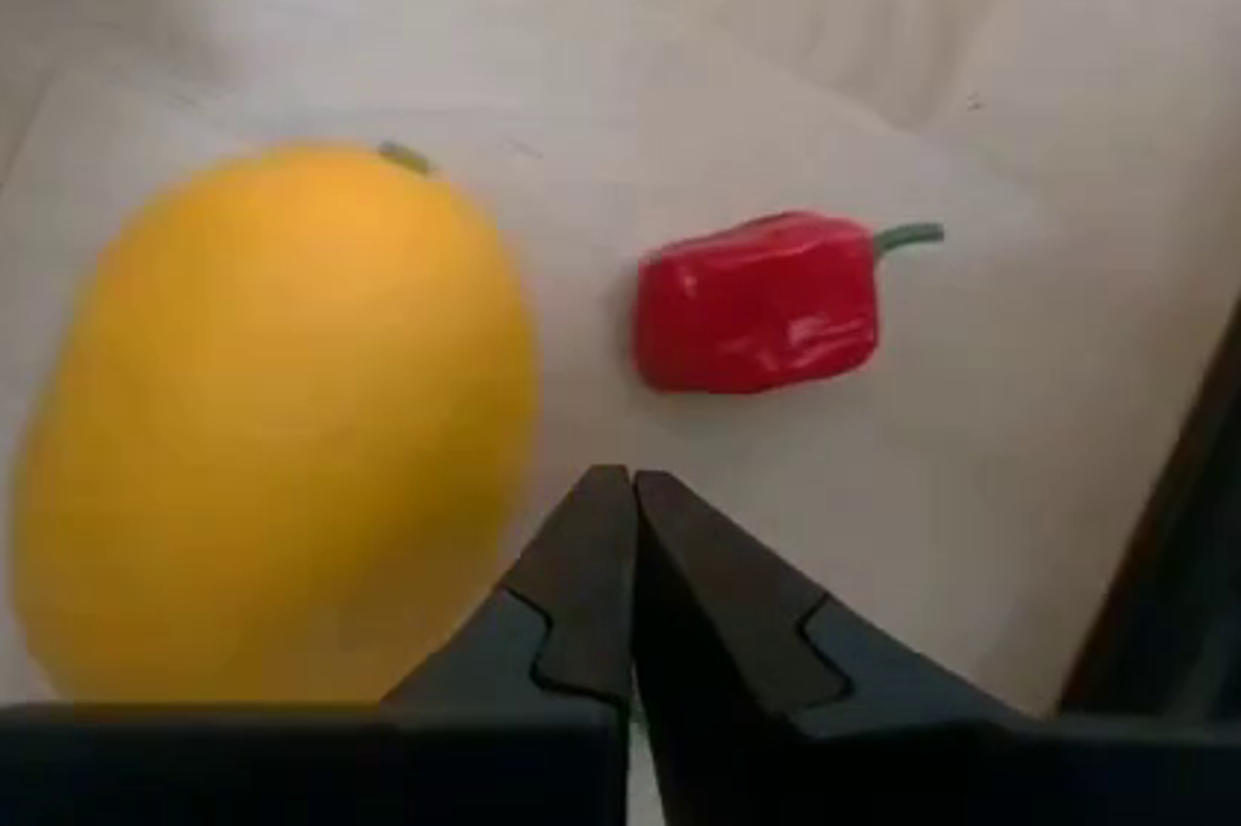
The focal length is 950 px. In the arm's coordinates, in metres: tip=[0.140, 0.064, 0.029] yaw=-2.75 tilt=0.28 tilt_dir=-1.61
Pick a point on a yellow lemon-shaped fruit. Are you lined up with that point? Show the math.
Yellow lemon-shaped fruit: at (272, 465)
Where the gripper would land: (586, 431)
Offset right in the picture ≈ -0.041 m
Offset up in the picture ≈ 0.005 m (measured parallel to the ground, though from here the point appears below the landing spot)
Picture right, in the arm's axes = (cos(yaw), sin(yaw)) = (cos(-2.75), sin(-2.75)) = (-0.924, -0.382)
Picture up, in the arm's axes = (-sin(yaw), cos(yaw)) = (0.382, -0.924)
Move = offset right · picture right + offset up · picture up = -0.041 · (-0.924, -0.382) + 0.005 · (0.382, -0.924) = (0.040, 0.011) m
Target = tip + move = (0.140, 0.064) + (0.040, 0.011) = (0.180, 0.075) m
Length of the move = √(0.040² + 0.011²) = 0.041 m
Lined up (within 0.02 m)? 0.041 ≥ 0.02, so no
